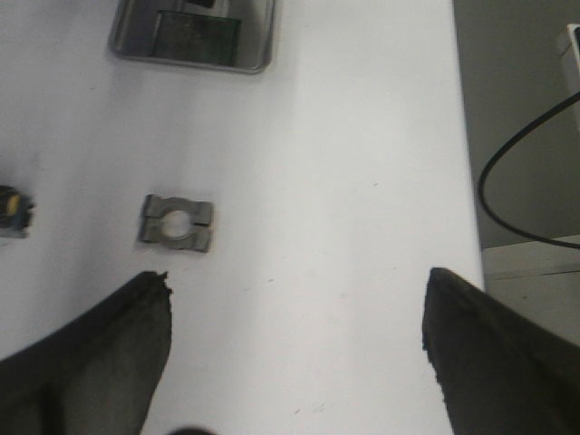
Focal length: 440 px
In this image, is the spot at (x=252, y=265) over 0.14 m away from the camera?
(1) No
(2) Yes
2
Does the spot at (x=540, y=402) or the spot at (x=172, y=187) sit farther from the camera?
(1) the spot at (x=172, y=187)
(2) the spot at (x=540, y=402)
1
The spot at (x=406, y=61) closer than the spot at (x=183, y=381)?
(1) Yes
(2) No
2
What depth would a depth sensor at the camera report for the spot at (x=242, y=284)?
(1) 0.186 m
(2) 0.334 m
(3) 0.104 m
(4) 0.600 m
2
